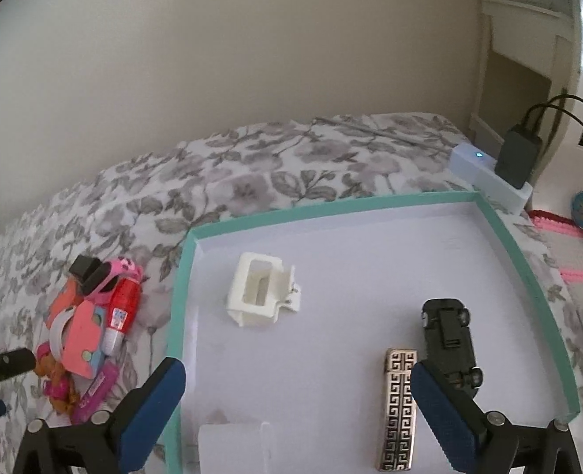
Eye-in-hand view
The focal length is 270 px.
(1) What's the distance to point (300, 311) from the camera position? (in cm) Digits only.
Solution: 19.8
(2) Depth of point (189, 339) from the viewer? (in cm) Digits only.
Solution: 18.9
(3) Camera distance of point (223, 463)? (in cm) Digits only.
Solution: 10.8
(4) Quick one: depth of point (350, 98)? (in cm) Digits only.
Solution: 44.3
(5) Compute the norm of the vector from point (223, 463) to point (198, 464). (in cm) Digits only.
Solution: 4.0
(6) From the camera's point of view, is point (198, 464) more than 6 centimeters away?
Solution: yes
